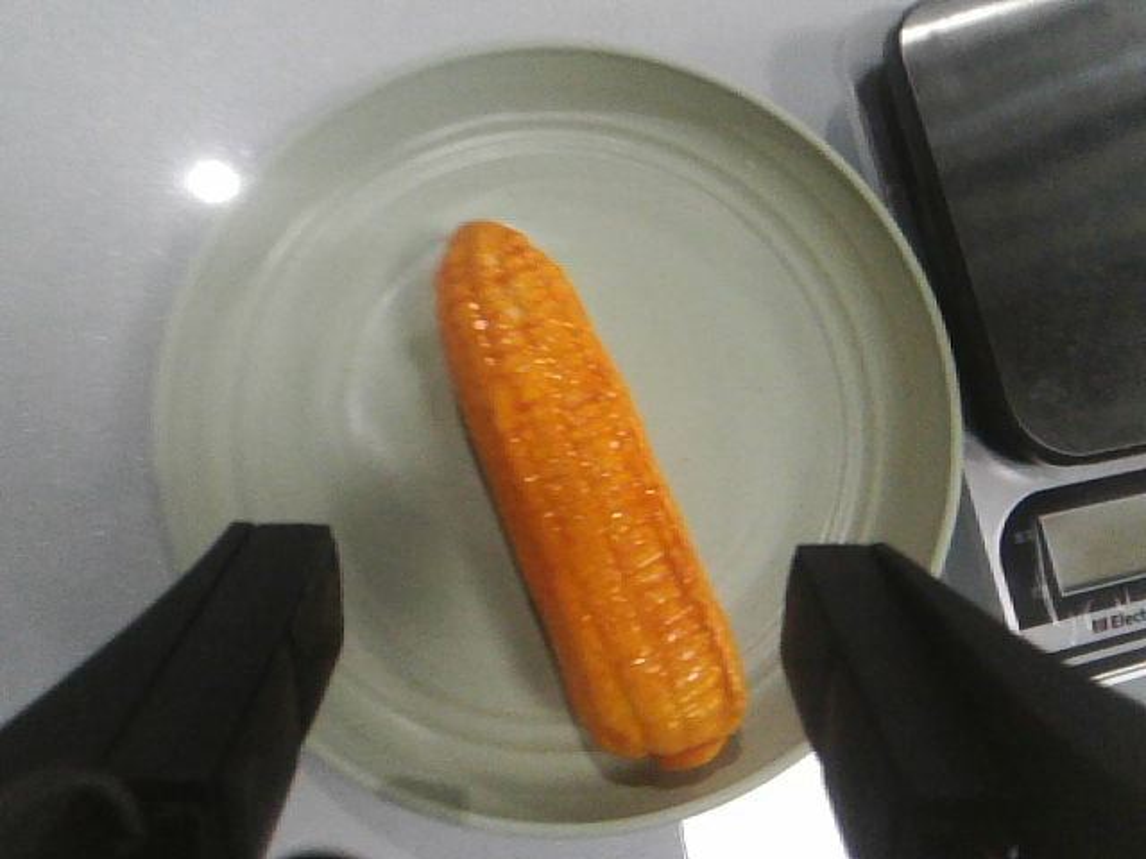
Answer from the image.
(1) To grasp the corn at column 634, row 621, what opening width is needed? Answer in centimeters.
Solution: 3.8 centimeters wide.
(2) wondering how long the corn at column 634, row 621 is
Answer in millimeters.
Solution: Probably 133 millimeters.
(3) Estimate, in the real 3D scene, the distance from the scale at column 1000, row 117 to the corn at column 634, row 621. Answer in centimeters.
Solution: It's about 17.6 centimeters.
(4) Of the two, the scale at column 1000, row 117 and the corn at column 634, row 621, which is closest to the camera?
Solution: The corn is the nearer one.
